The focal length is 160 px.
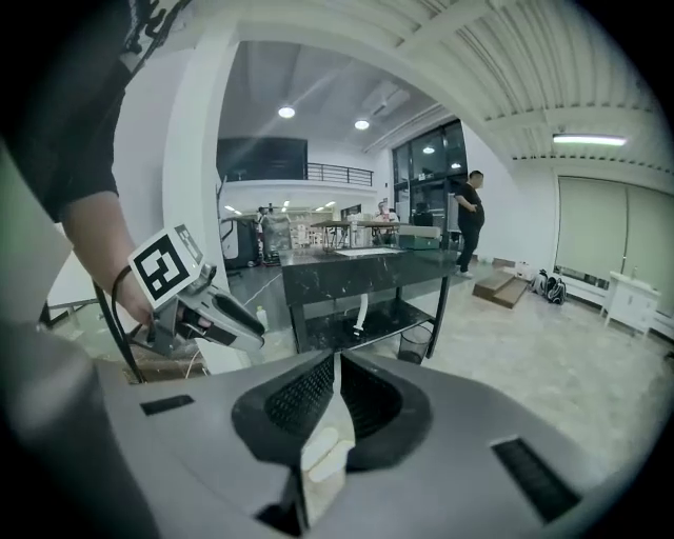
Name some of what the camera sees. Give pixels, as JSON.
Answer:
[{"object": "slippers", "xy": [324, 460]}]

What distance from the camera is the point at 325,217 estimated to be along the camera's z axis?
624.0 cm

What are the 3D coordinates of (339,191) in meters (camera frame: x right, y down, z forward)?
(0.110, -3.214, 6.139)

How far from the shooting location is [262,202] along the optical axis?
5418mm

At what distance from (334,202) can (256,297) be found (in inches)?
217.68

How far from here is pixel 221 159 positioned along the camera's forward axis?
14.820ft

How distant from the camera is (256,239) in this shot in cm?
325.0

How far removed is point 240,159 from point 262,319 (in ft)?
21.68

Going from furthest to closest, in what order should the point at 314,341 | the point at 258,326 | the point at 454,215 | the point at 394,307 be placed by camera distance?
the point at 454,215 → the point at 394,307 → the point at 314,341 → the point at 258,326

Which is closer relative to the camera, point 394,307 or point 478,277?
point 394,307

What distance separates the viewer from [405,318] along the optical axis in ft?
3.48

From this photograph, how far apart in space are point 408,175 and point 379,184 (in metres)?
1.28

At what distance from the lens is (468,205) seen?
6.607 ft

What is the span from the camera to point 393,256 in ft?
2.18

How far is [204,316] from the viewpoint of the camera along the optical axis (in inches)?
5.98

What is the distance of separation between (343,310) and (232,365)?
921 millimetres

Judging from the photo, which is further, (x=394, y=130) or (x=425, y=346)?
(x=394, y=130)

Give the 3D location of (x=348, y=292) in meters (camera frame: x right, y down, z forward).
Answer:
(0.043, 0.090, 0.615)
